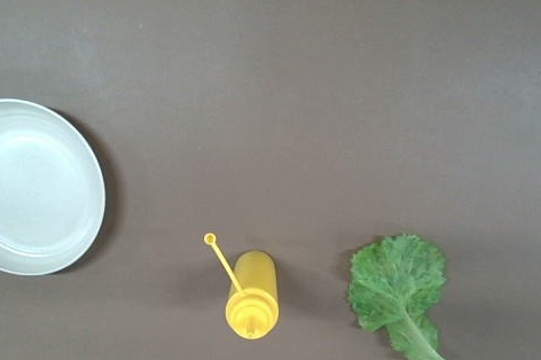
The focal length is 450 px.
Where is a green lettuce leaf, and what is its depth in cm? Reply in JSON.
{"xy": [398, 278], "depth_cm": 51.1}
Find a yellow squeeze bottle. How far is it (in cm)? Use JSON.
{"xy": [251, 311], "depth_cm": 38.5}
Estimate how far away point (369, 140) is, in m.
0.493
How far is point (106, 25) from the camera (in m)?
0.474
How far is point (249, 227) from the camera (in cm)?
52.1
